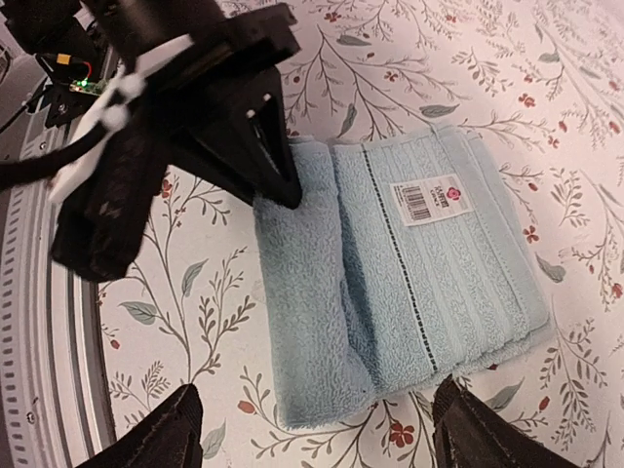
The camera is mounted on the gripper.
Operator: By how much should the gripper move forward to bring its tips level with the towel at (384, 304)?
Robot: 0.078 m
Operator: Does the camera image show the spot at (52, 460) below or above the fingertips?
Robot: below
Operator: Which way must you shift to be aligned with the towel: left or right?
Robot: right
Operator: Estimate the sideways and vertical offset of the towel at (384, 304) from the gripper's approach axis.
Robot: 0.037 m to the right / 0.023 m down
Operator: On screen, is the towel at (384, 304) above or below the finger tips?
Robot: above
